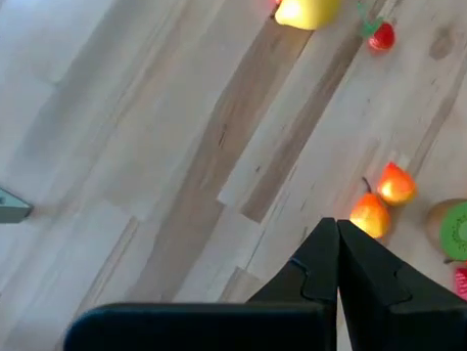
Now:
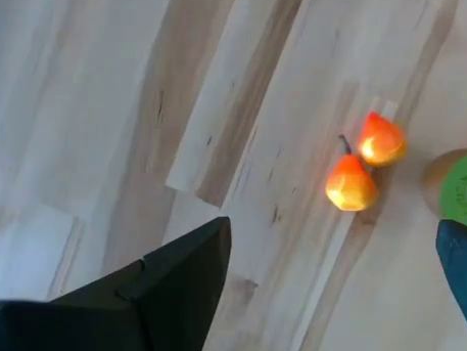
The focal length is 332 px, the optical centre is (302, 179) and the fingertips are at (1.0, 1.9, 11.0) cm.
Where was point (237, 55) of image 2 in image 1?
[291, 105]
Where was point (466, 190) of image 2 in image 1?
[459, 230]
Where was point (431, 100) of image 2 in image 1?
[435, 159]
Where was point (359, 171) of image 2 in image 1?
[378, 206]
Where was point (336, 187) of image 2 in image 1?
[361, 216]
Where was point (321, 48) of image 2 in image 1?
[355, 110]
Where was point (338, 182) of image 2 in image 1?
[362, 212]
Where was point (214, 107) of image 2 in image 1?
[266, 143]
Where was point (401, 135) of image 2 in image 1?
[412, 182]
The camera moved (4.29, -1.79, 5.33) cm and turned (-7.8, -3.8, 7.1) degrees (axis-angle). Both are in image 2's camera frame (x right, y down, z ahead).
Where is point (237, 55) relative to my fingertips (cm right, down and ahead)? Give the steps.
Match in image 1: (291, 105)
Lens distortion: small
Without the rotation = (291, 105) rotated by (7.8, 3.8, -7.1) degrees = (301, 57)
Shift in x = 301 - 237 = 64 px
Pixels from centre = 301 - 302 = -1 px
Depth = (focal length · move right - pixels from centre · move ahead) / shift = (332 · 4.29 - (-1) · 5.33) / 64 = (1424.28 - (-5.33)) / 64 = 1429.61 / 64 = 22.3 cm
Right of the camera = (x - centre x) · depth / focal length = (237 - 302) · 22.3 / 332 = -4.4 cm
Down from the camera = (y - centre y) · depth / focal length = (55 - 179) · 22.3 / 332 = -8.3 cm
Offset = (right, down, depth) - fingertips = (-4.4, -8.3, 22.3) - (1.0, 1.9, 11.0) = (-5.4, -10.2, 11.3) cm
Is that point where the fingertips would close? no
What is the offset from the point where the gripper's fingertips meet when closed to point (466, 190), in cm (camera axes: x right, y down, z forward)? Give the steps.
Match in image 1: (459, 230)
Lens distortion: small
Without the rotation = (459, 230) rotated by (7.8, 3.8, -7.1) degrees = (488, 164)
Shift in y = 164 - 190 = -26 px
Pixels from centre = 164 - 179 = -15 px
Depth = (focal length · move down - pixels from centre · move ahead) / shift = (332 · (-1.79) - (-15) · 5.33) / (-26) = (-594.28 - (-79.95)) / (-26) = -514.33 / (-26) = 19.8 cm
Right of the camera = (x - centre x) · depth / focal length = (466 - 302) · 19.8 / 332 = 9.8 cm
Down from the camera = (y - centre y) · depth / focal length = (190 - 179) · 19.8 / 332 = 0.7 cm
Offset = (right, down, depth) - fingertips = (9.8, 0.7, 19.8) - (1.0, 1.9, 11.0) = (8.8, -1.2, 8.8) cm
Is that point where the fingertips would close? no
